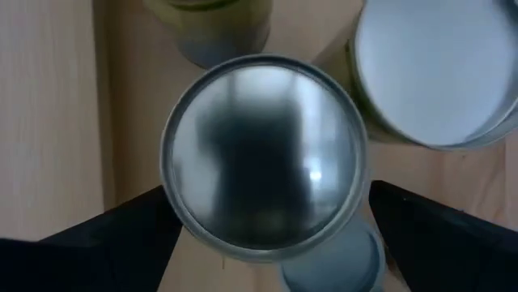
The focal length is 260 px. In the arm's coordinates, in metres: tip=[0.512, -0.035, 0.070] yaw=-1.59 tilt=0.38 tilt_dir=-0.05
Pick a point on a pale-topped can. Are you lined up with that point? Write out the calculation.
Pale-topped can: pixel (438, 73)
Where the gripper would land: (284, 194)
Offset right in the picture ≈ 0.043 m
Offset up in the picture ≈ 0.041 m
Picture right, in the arm's axes = (cos(yaw), sin(yaw)) = (cos(-1.59), sin(-1.59)) = (-0.019, -1.000)
Picture up, in the arm's axes = (-sin(yaw), cos(yaw)) = (1.000, -0.019)
Move = offset right × picture right + offset up × picture up = 0.043 × (-0.019, -1.000) + 0.041 × (1.000, -0.019) = (0.040, -0.044) m
New position = tip + move = (0.512, -0.035) + (0.040, -0.044) = (0.552, -0.079) m
Distance to move = √(0.040² + (-0.044)²) = 0.059 m
Lined up (within 0.02 m)? 0.059 ≥ 0.02, so no
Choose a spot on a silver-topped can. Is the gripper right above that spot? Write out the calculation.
Silver-topped can: pixel (263, 154)
Where the gripper would land: (284, 194)
Offset right in the picture ≈ -0.009 m
Offset up in the picture ≈ 0.016 m
Picture right, in the arm's axes = (cos(yaw), sin(yaw)) = (cos(-1.59), sin(-1.59)) = (-0.019, -1.000)
Picture up, in the arm's axes = (-sin(yaw), cos(yaw)) = (1.000, -0.019)
Move = offset right × picture right + offset up × picture up = -0.009 × (-0.019, -1.000) + 0.016 × (1.000, -0.019) = (0.016, 0.009) m
New position = tip + move = (0.512, -0.035) + (0.016, 0.009) = (0.528, -0.026) m
Distance to move = √(0.016² + 0.009²) = 0.018 m
Lined up (within 0.02 m)? 0.018 < 0.02, so yes
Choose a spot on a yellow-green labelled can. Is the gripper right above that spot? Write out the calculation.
Yellow-green labelled can: pixel (218, 23)
Where the gripper would land: (284, 194)
Offset right in the picture ≈ -0.027 m
Offset up in the picture ≈ 0.068 m
Picture right, in the arm's axes = (cos(yaw), sin(yaw)) = (cos(-1.59), sin(-1.59)) = (-0.019, -1.000)
Picture up, in the arm's axes = (-sin(yaw), cos(yaw)) = (1.000, -0.019)
Move = offset right × picture right + offset up × picture up = -0.027 × (-0.019, -1.000) + 0.068 × (1.000, -0.019) = (0.069, 0.026) m
New position = tip + move = (0.512, -0.035) + (0.069, 0.026) = (0.581, -0.009) m
Distance to move = √(0.069² + 0.026²) = 0.074 m
Lined up (within 0.02 m)? 0.074 ≥ 0.02, so no
